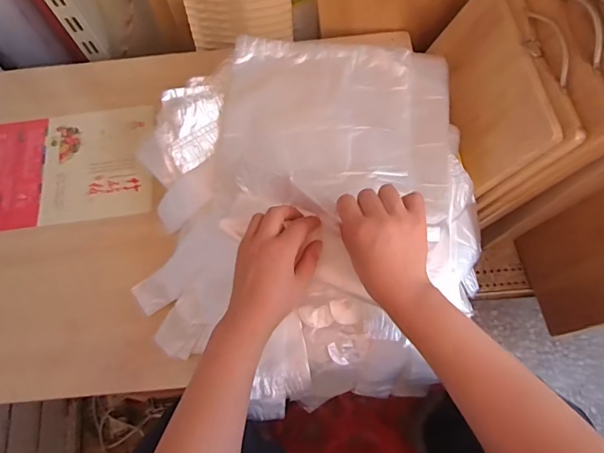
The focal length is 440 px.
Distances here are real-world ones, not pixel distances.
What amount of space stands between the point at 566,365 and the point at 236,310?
0.746 meters

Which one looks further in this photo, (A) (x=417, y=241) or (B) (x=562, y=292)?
(B) (x=562, y=292)

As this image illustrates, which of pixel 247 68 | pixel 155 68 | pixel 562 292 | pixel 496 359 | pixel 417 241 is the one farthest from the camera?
pixel 155 68

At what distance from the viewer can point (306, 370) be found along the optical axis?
0.490 m

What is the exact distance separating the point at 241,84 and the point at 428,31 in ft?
1.115

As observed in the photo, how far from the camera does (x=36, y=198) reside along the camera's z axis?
636 millimetres

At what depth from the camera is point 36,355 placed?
0.703 m

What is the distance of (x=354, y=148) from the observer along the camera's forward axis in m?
0.538

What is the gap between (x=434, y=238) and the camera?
1.465ft

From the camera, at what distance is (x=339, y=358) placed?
0.488 meters

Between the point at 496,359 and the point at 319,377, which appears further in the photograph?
the point at 319,377

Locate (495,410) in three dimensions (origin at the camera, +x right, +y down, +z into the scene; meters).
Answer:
(0.164, 0.156, 0.364)

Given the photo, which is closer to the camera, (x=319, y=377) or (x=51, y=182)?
(x=319, y=377)

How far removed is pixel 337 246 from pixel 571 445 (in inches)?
11.07

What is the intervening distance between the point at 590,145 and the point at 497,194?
119mm

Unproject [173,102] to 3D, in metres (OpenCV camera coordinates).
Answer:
(-0.164, -0.159, 0.581)

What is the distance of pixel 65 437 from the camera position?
2.718 ft

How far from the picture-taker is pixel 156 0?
0.715 meters

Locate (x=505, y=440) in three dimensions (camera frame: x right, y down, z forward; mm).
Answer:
(169, 178, 355)

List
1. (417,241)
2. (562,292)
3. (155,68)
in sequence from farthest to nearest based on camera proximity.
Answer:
(155,68) > (562,292) > (417,241)

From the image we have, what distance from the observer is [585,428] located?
1.114 feet

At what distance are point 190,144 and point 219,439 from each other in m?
0.346

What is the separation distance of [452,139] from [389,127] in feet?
0.269
